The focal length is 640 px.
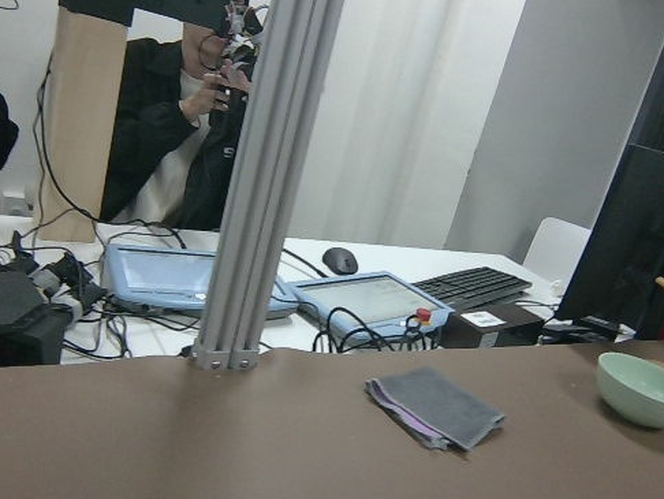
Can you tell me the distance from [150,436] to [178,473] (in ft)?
0.146

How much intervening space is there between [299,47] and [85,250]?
61.0 cm

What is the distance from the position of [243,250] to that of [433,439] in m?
0.246

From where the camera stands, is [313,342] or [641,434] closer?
[641,434]

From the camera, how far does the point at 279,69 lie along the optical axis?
1.835 feet

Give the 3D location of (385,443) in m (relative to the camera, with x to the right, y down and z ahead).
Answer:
(0.049, 0.175, 0.572)

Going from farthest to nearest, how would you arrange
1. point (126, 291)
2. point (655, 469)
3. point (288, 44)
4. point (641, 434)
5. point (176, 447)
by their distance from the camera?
point (126, 291)
point (641, 434)
point (655, 469)
point (288, 44)
point (176, 447)

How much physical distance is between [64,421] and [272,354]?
220 mm

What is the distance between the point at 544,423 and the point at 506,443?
0.208 feet

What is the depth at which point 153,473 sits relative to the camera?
0.461 meters

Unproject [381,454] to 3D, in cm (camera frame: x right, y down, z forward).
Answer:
(4.4, 17.9, 55.6)

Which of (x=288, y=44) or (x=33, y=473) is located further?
(x=288, y=44)

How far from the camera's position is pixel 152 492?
445 mm

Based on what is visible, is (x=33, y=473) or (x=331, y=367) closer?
(x=33, y=473)

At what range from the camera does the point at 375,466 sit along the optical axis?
536mm

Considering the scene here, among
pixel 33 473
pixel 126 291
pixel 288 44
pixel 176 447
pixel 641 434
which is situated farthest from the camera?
pixel 126 291

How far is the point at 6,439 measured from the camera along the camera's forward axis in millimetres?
472

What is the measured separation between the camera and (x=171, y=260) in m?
1.013

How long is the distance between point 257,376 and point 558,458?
0.968ft

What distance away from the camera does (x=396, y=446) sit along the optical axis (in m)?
0.573

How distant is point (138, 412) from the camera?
52.4cm

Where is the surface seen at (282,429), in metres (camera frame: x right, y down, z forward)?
(-0.043, 0.155, 0.552)

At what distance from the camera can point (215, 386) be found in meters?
0.589
